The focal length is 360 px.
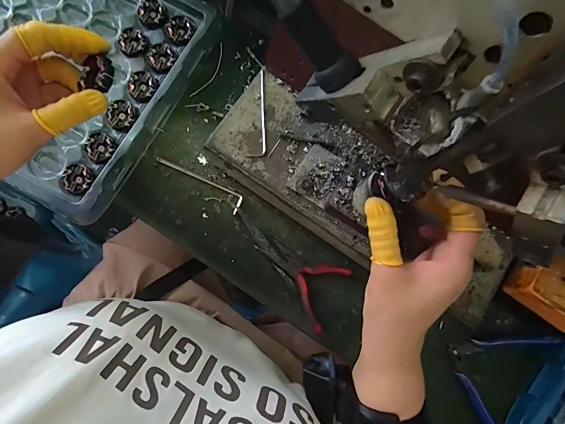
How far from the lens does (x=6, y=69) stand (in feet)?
0.705

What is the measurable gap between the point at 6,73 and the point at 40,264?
0.580 metres

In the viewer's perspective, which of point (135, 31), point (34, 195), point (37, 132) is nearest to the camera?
point (37, 132)

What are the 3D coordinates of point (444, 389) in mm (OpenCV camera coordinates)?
(156, 173, 360)

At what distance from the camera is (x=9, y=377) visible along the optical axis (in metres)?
0.187

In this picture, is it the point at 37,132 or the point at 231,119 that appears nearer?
the point at 37,132

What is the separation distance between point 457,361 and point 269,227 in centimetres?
22.7

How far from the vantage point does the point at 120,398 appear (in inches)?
8.26

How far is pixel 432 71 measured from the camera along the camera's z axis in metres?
0.162

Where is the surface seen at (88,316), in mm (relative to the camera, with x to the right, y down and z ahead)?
(-140, 76, 246)

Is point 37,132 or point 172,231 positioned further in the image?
point 172,231

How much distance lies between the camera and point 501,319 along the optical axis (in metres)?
0.383

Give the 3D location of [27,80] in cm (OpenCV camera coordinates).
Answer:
(-18.5, -9.5, 24.4)

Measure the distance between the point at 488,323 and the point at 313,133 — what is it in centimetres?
26.2

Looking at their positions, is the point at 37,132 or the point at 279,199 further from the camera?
the point at 279,199

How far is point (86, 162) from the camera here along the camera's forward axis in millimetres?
351

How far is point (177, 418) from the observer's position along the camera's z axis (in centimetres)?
22.2

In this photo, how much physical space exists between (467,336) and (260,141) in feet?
0.925

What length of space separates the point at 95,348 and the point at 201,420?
0.083m

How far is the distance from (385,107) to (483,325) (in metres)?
0.299

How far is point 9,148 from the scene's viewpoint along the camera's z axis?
8.77 inches

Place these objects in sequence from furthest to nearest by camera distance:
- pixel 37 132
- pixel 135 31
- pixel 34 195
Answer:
pixel 135 31
pixel 34 195
pixel 37 132

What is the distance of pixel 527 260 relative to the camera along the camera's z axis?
0.219m
